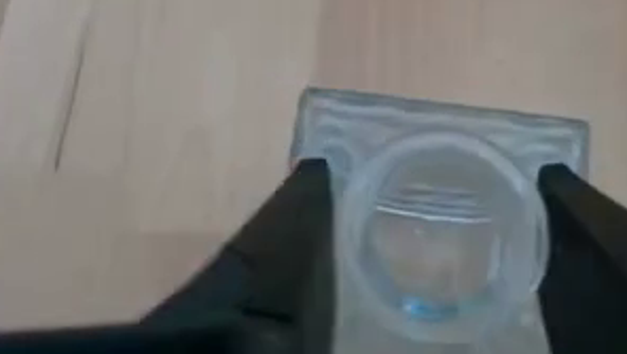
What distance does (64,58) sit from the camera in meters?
0.186

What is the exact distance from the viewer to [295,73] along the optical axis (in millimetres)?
181

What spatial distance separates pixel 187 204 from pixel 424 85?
0.221 ft

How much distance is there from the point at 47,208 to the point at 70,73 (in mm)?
36

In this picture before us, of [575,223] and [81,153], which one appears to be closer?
[575,223]

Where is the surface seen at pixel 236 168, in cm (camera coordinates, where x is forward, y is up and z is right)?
(17.6, 0.3, -1.9)

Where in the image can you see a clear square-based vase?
(431,246)

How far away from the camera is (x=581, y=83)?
0.175 meters

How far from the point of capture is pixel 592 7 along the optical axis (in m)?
0.179

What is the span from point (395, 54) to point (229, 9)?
47 millimetres

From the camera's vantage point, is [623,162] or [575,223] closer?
[575,223]

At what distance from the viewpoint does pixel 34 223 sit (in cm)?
17.7

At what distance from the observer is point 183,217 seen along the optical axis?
0.175 meters

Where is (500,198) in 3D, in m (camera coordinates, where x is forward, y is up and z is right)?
(0.100, -0.003, 0.028)

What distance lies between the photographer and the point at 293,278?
0.069 meters

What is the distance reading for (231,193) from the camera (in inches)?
6.89

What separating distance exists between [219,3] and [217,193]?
0.053m
